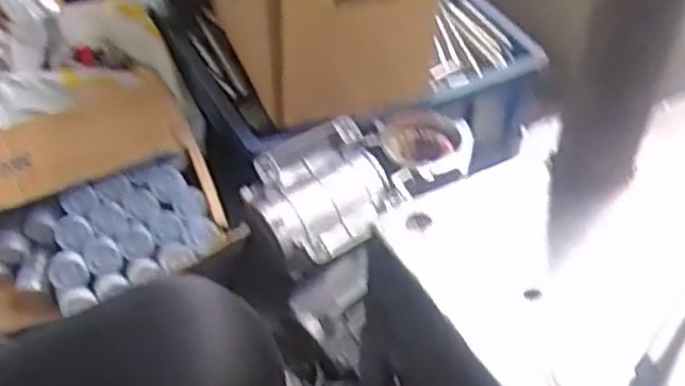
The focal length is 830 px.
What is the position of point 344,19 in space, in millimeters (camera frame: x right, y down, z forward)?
(3, -179, 879)

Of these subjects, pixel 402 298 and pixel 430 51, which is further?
pixel 430 51

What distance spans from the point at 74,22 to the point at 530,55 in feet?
1.92

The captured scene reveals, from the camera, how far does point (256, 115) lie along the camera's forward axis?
3.317 feet

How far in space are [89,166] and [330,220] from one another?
0.25 metres

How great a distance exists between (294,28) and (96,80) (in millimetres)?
319

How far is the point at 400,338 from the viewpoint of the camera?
0.71 m

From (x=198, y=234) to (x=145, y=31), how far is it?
32.6 cm

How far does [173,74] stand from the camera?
108.0 cm

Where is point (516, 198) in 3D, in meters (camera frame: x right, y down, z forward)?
(0.134, 0.004, 0.630)

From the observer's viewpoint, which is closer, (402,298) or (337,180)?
(402,298)

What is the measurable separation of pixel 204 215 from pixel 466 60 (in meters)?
0.38

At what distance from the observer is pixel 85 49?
44.67 inches

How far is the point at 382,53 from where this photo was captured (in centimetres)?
94.8

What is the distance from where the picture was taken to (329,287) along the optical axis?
0.84m

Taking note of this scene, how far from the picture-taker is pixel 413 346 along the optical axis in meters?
0.71

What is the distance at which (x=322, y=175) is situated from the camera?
91.7 cm

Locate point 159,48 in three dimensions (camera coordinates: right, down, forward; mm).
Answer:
(-231, -181, 1090)

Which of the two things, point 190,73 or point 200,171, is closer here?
point 200,171

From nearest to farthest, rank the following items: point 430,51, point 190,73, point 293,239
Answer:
point 293,239
point 430,51
point 190,73

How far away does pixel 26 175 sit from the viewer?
870 millimetres

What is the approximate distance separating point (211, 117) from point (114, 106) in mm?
130

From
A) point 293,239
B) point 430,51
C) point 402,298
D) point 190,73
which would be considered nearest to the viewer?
point 402,298
